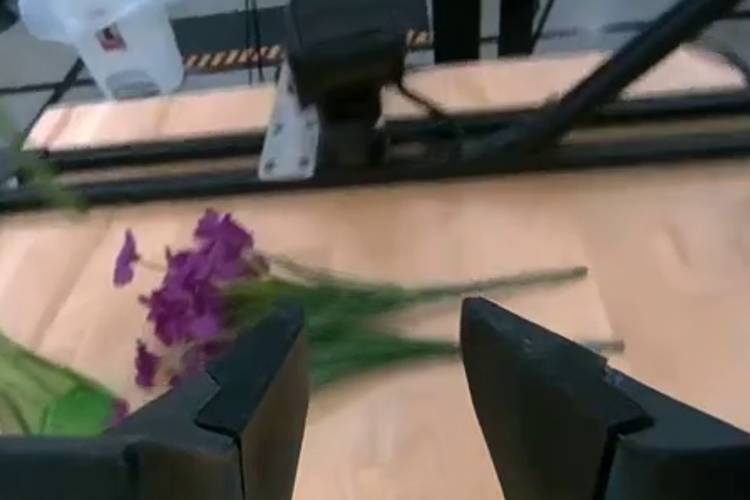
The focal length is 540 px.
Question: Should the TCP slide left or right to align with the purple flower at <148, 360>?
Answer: The purple flower at <148, 360>? left.

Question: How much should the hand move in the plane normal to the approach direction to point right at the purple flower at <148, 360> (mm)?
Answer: It's 143 mm to the left and 156 mm down in the gripper's frame.

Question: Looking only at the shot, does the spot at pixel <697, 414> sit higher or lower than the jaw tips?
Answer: In the shot, the spot at pixel <697, 414> appears lower than the jaw tips.

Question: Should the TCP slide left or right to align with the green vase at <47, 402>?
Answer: The green vase at <47, 402>? left.

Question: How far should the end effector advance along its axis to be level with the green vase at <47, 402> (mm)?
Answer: 166 mm along the approach axis.

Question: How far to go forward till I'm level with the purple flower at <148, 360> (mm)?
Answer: It's 232 mm.

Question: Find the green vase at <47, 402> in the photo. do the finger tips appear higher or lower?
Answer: The finger tips are higher in the photo.

